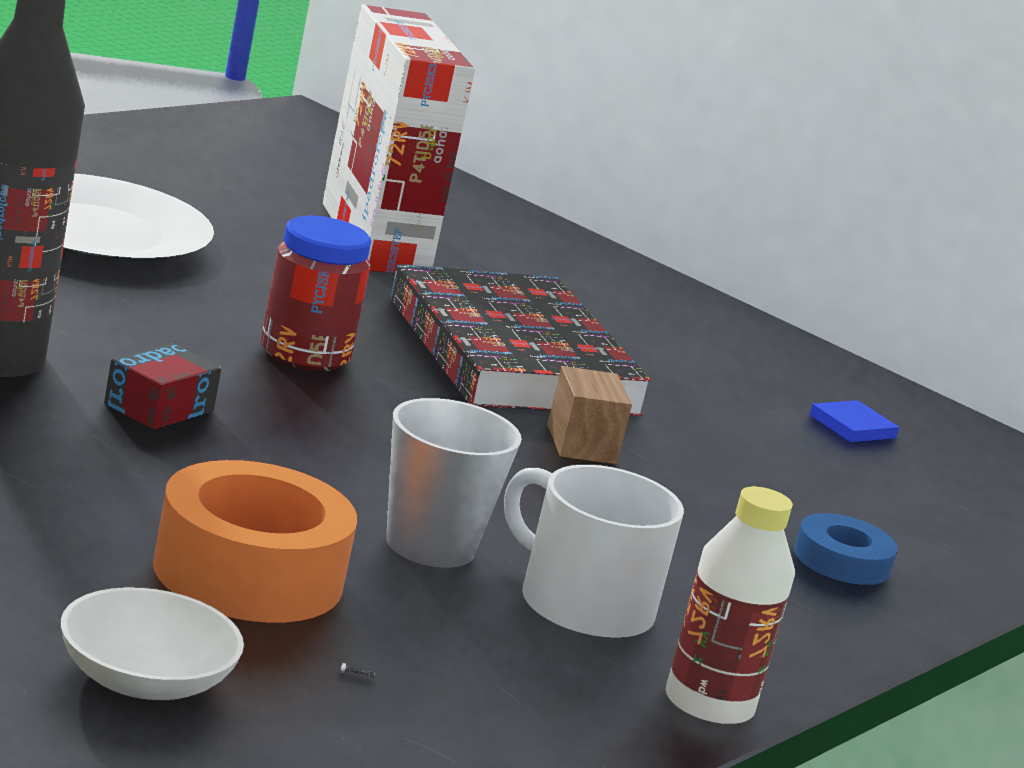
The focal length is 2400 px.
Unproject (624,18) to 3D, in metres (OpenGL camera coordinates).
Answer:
(0.100, 0.326, -2.146)

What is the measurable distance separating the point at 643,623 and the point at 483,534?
5.49 inches

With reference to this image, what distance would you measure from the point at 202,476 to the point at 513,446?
193mm

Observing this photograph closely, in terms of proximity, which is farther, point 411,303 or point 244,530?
point 411,303

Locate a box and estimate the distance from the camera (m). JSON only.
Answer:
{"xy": [162, 385], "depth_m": 1.586}

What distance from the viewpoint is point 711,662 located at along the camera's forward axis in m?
1.379

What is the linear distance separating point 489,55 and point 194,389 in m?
0.732

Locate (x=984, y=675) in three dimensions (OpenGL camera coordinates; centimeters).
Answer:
(39.6, -24.4, -201.4)

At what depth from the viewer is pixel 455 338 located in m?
1.793

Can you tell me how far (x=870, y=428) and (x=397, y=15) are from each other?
539 millimetres

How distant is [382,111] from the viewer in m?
1.959

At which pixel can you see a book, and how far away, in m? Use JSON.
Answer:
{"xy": [508, 334], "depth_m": 1.824}

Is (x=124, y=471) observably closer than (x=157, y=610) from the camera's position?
No

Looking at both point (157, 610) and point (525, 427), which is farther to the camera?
point (525, 427)

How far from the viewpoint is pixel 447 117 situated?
1.939 meters

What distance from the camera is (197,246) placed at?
189.7 cm

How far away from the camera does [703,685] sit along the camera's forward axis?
1385 millimetres

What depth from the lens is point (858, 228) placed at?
2.025 metres

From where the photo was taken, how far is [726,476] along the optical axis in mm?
1736
